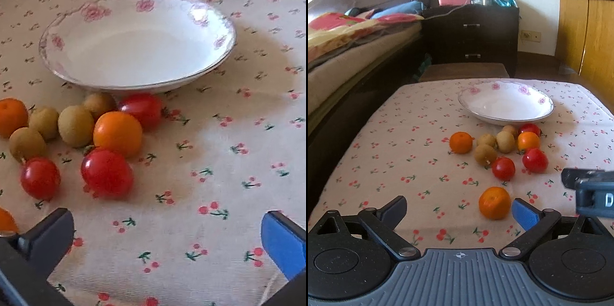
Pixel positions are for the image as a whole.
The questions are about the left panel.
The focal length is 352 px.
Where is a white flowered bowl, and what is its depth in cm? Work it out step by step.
Pixel: (225, 42)
Edges: (38, 47), (236, 33)
Size in pixels = √((236 - 38)² + (47 - 33)²) = 198 px
Physical size ≈ 18.5 cm
Distance from the camera = focal length × physical size / size in pixels = 352 × 18.5 / 198 = 32.9 cm
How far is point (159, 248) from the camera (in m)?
0.207
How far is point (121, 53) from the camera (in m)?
0.344
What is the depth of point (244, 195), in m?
0.233
